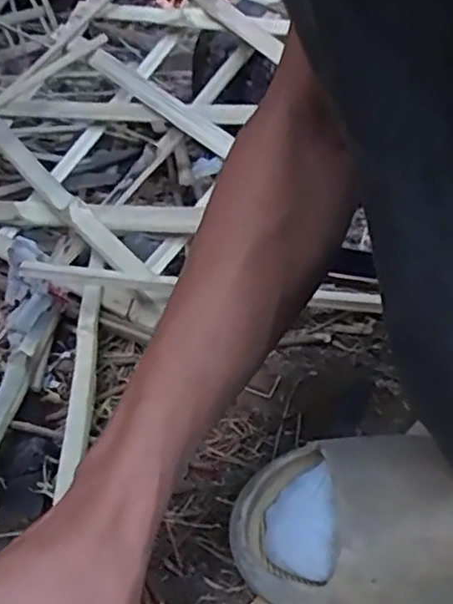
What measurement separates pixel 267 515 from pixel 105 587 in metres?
0.137

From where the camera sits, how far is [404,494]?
1.154 feet

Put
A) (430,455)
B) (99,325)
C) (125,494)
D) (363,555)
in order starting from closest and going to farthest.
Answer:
(125,494)
(363,555)
(430,455)
(99,325)

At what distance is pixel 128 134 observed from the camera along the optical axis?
1.113 metres

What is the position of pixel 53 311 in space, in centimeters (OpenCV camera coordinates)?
(-17.1, 0.9, 64.8)

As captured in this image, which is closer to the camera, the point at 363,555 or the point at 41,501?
the point at 363,555

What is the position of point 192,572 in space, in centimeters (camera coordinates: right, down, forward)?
(-2.0, 16.5, 38.7)

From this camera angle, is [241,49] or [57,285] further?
[241,49]

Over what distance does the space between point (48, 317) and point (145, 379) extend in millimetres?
367

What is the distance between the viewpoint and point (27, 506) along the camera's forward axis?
0.446 meters

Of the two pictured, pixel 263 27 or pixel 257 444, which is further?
pixel 263 27

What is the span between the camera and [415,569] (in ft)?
1.105

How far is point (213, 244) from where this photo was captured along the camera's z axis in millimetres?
358

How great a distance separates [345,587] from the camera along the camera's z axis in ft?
1.106

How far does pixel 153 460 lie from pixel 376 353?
0.350 metres

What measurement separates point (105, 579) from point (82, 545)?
0.017 metres

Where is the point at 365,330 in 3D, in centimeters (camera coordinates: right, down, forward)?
(12.6, 2.8, 61.9)

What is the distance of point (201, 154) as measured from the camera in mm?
1010

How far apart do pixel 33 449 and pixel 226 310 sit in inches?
9.09

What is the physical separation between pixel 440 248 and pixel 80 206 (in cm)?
55.4

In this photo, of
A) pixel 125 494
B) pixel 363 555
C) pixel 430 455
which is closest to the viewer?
pixel 125 494

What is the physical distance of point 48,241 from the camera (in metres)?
0.839

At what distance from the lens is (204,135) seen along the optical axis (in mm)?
803
